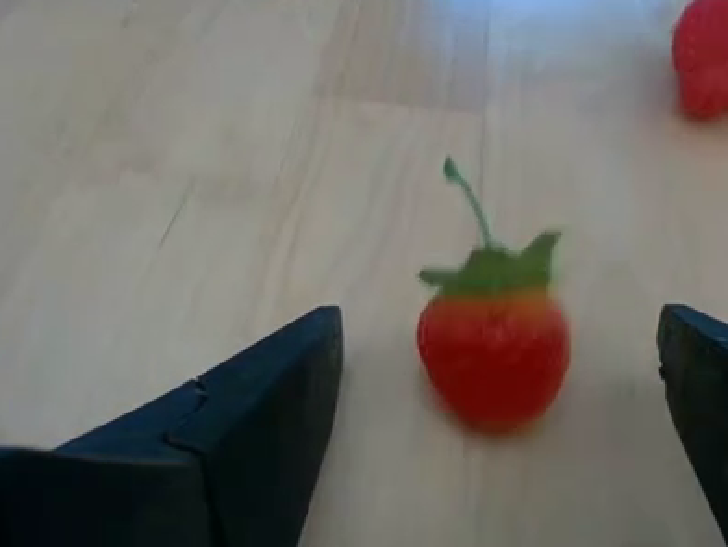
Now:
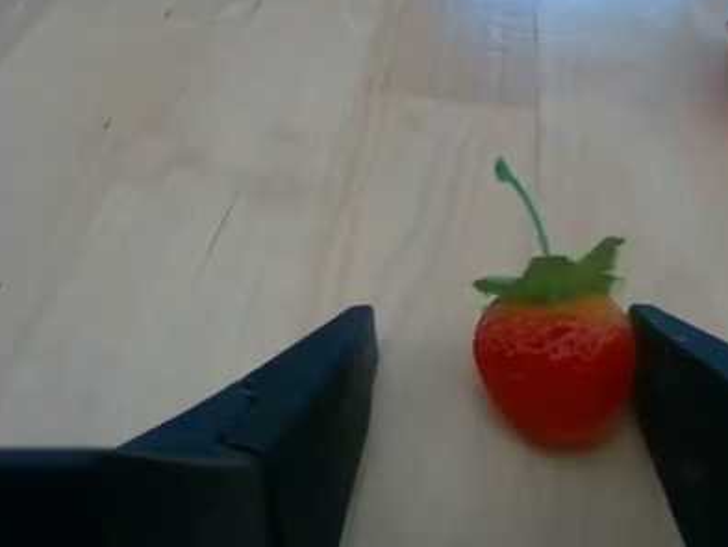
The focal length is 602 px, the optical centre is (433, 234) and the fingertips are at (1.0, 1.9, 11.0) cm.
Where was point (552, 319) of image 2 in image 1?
[493, 309]
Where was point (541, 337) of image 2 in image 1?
[481, 327]
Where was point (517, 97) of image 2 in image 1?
[466, 100]
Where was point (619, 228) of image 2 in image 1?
[558, 223]
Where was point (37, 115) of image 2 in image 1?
out of view
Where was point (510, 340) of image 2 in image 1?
[452, 329]
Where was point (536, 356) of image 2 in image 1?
[476, 345]
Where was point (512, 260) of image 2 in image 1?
[455, 255]
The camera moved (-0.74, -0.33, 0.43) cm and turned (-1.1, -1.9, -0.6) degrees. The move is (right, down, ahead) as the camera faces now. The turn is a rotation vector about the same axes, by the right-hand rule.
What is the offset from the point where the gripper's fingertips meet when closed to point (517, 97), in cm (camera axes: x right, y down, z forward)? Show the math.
Same point in image 1: (466, 100)
Lens distortion: small
Without the rotation = (466, 100) rotated by (1.1, 1.9, 0.6) degrees = (488, 88)
Parallax in x = 488 - 517 = -29 px
Pixels from centre = 488 - 433 = 55 px
Depth = (focal length * move right - pixels from centre * move ahead) / parallax = (602 * (-0.74) - 55 * 0.43) / (-29) = (-445.48 - 23.65) / (-29) = -469.13 / (-29) = 16.2 cm
Right of the camera = (x - centre x) * depth / focal length = (517 - 433) * 16.2 / 602 = 2.3 cm
Down from the camera = (y - centre y) * depth / focal length = (97 - 234) * 16.2 / 602 = -3.7 cm
Offset = (right, down, depth) - fingertips = (2.3, -3.7, 16.2) - (1.0, 1.9, 11.0) = (1.3, -5.6, 5.2) cm
Between the fingers? no
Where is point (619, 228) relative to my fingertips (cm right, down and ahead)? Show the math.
Same point in image 1: (558, 223)
Lens distortion: small
Without the rotation = (558, 223) rotated by (1.1, 1.9, 0.6) degrees = (579, 213)
Parallax in x = 579 - 619 = -40 px
Pixels from centre = 579 - 433 = 146 px
Depth = (focal length * move right - pixels from centre * move ahead) / parallax = (602 * (-0.74) - 146 * 0.43) / (-40) = (-445.48 - 62.78) / (-40) = -508.26 / (-40) = 12.7 cm
Right of the camera = (x - centre x) * depth / focal length = (619 - 433) * 12.7 / 602 = 3.9 cm
Down from the camera = (y - centre y) * depth / focal length = (228 - 234) * 12.7 / 602 = -0.1 cm
Offset = (right, down, depth) - fingertips = (3.9, -0.1, 12.7) - (1.0, 1.9, 11.0) = (2.9, -2.0, 1.7) cm
Between the fingers? no
